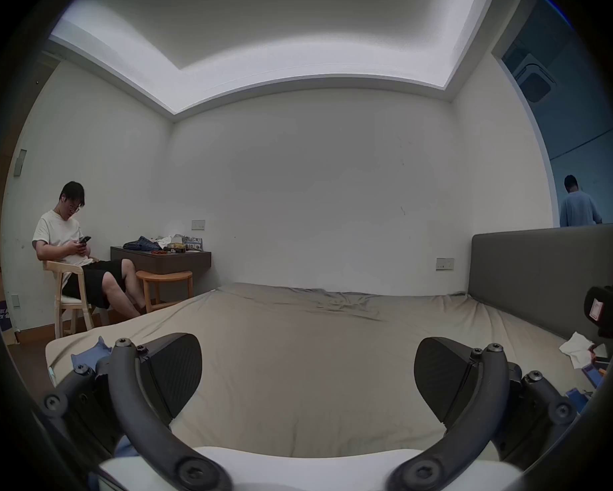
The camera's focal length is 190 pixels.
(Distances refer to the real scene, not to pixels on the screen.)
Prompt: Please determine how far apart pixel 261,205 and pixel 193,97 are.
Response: approx. 5.9 ft

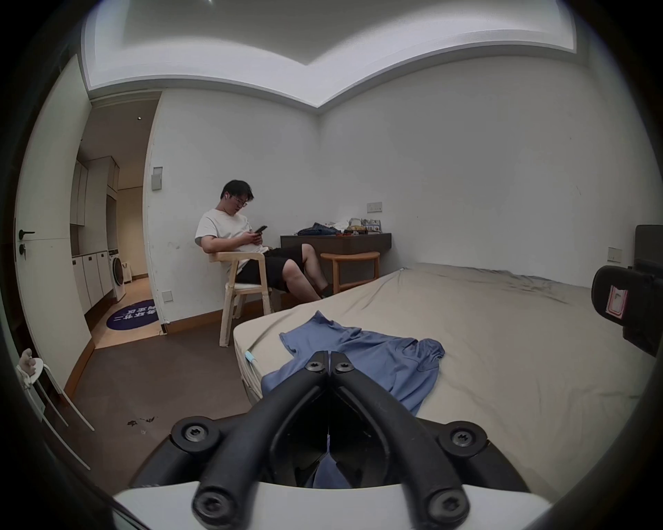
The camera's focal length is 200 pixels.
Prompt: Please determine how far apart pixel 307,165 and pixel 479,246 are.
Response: approx. 6.5 ft

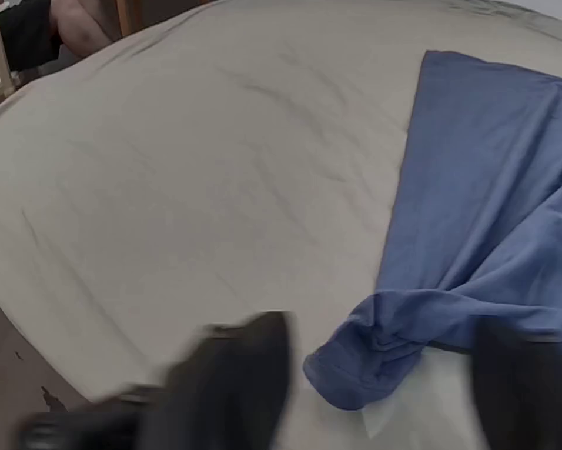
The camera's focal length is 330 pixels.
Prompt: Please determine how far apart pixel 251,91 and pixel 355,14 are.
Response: approx. 1.6 ft

